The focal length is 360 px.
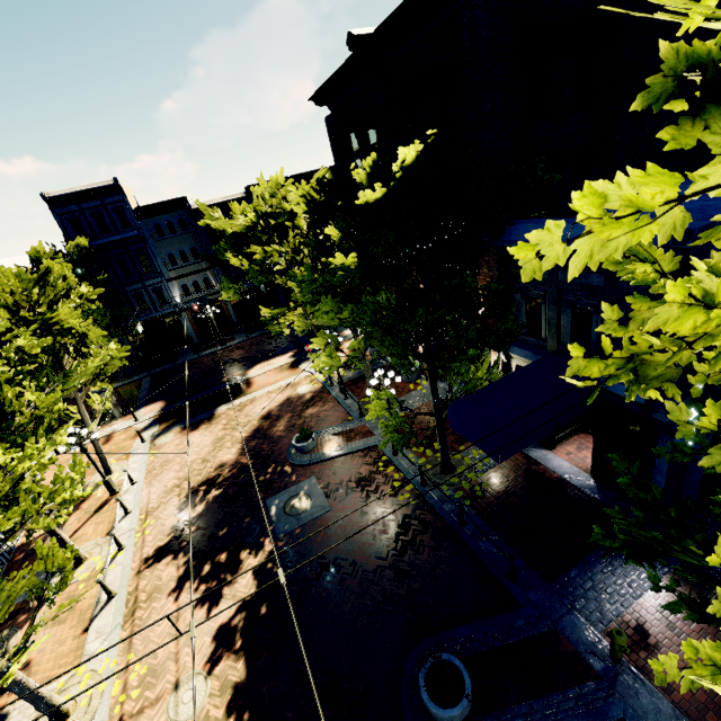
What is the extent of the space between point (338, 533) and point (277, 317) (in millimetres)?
12491

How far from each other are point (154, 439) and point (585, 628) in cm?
2047

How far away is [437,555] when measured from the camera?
10445mm

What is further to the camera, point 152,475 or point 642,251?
point 152,475

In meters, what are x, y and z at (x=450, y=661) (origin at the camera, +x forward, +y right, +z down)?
(7.69, 1.91, 6.43)

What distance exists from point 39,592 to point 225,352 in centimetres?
2335

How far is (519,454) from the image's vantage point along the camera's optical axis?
12977 mm

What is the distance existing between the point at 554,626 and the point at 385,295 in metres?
9.74

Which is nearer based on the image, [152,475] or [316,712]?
[316,712]

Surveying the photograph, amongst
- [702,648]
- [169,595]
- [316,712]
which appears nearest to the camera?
[702,648]

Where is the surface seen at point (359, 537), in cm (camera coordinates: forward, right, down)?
(1157, -2, 569)

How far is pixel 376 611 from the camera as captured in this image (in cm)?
949

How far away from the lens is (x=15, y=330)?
13445 millimetres

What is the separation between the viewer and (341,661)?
8648mm

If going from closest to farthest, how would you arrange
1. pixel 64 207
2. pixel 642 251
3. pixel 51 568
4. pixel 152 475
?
pixel 642 251
pixel 51 568
pixel 152 475
pixel 64 207

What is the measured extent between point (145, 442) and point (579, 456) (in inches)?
815

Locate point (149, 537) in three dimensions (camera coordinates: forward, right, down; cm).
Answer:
(1364, -799, 671)

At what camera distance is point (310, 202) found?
12.7 m

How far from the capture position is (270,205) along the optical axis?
19.4 metres

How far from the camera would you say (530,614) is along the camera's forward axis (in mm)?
8500

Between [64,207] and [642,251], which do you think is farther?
[64,207]

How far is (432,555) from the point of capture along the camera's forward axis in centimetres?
1048

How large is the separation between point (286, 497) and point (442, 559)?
6287 mm
